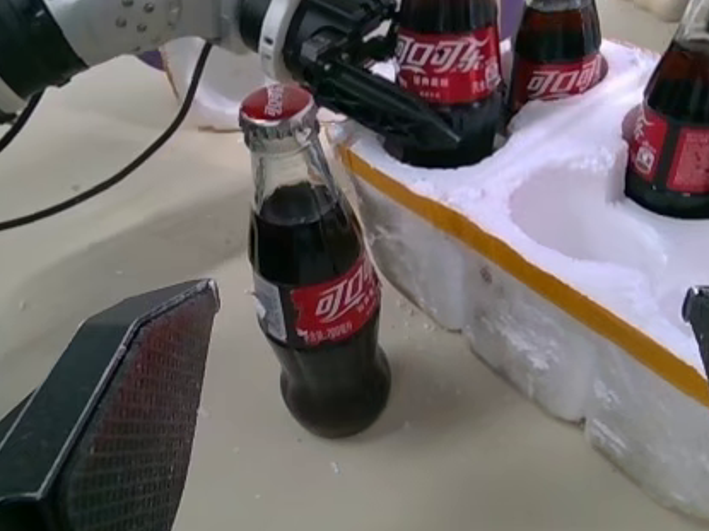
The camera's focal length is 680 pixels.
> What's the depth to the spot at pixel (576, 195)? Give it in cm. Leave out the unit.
33
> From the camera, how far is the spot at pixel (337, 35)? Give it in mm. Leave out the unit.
330
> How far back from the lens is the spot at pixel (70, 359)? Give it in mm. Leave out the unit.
73
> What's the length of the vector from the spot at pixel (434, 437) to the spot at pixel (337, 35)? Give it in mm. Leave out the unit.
206
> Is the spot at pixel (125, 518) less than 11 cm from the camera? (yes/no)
yes
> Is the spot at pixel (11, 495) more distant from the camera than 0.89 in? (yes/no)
yes
